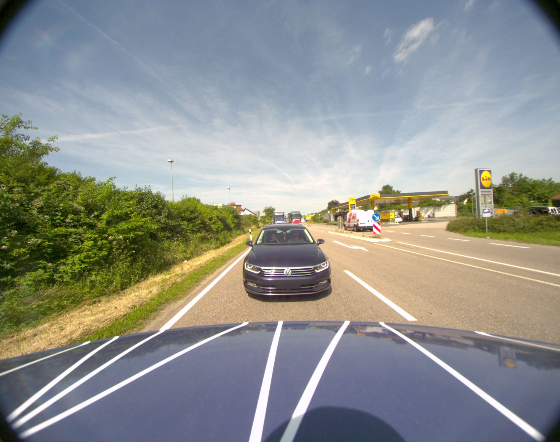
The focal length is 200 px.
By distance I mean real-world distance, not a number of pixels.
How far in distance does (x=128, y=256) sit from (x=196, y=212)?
891 centimetres

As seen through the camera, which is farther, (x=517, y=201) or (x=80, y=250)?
(x=517, y=201)

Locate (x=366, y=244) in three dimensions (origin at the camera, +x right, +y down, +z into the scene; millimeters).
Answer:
(5306, 1324, 12256)

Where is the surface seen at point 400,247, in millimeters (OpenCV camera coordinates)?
(6418, 1327, 10558)

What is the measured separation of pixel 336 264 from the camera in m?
7.24

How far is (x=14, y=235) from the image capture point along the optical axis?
5.34m

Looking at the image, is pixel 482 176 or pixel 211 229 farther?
pixel 482 176

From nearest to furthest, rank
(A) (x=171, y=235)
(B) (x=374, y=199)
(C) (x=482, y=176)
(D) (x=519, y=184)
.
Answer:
1. (A) (x=171, y=235)
2. (C) (x=482, y=176)
3. (B) (x=374, y=199)
4. (D) (x=519, y=184)

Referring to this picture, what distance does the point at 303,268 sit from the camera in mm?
3677

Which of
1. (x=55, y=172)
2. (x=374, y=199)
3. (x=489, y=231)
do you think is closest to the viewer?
(x=55, y=172)

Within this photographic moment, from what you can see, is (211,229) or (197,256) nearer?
(197,256)

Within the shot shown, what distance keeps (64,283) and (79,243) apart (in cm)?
143

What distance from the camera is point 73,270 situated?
18.6 ft

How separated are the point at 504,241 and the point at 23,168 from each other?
22.4m

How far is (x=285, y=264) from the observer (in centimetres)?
379

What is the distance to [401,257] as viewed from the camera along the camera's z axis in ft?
26.9

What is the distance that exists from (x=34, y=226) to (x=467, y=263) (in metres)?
13.6

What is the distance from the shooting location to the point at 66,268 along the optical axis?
538 centimetres

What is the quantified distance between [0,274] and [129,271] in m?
2.71

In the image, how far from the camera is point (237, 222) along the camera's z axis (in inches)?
996

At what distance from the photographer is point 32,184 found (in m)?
6.67

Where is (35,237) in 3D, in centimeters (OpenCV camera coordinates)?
(-713, 40, 571)

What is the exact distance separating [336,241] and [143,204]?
40.3 ft
